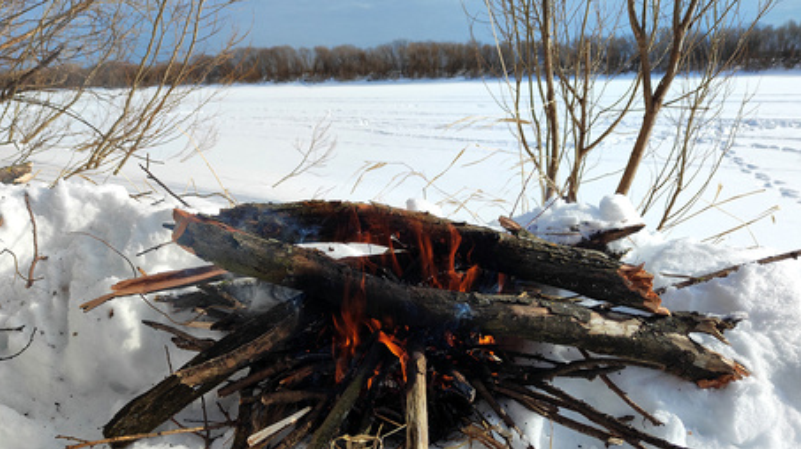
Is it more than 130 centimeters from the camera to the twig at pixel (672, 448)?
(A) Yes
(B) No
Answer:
(B)
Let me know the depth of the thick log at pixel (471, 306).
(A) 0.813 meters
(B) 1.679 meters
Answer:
(A)
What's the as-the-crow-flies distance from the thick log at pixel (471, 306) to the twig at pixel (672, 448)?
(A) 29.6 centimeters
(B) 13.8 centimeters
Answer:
(A)
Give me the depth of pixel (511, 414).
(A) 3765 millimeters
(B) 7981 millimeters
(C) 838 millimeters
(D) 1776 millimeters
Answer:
(C)
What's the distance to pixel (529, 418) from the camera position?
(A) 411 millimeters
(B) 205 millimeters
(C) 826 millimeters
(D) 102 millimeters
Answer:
(C)
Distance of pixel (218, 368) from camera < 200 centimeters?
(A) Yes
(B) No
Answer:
(A)
